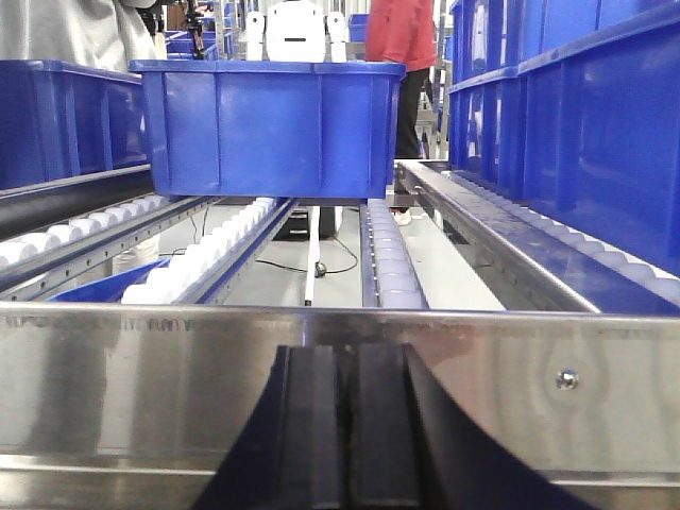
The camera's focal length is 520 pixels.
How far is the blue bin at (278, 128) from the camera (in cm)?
67.6
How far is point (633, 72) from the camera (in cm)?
39.0
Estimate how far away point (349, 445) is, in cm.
8.5
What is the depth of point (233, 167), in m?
0.699
